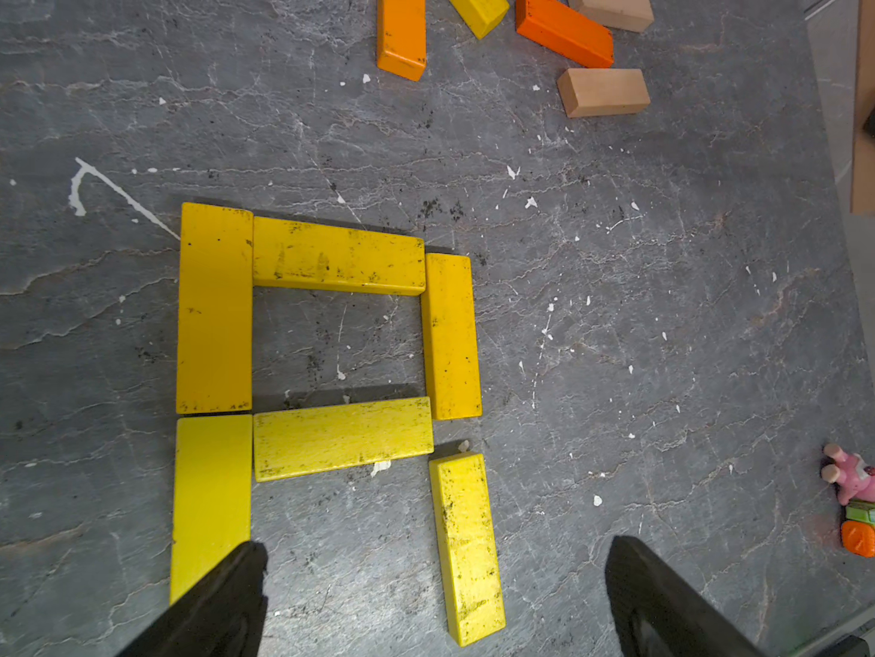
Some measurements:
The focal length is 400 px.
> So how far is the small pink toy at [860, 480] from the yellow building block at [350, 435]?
19.8in
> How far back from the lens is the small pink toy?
15.4in
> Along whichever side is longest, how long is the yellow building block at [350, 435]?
3.4in
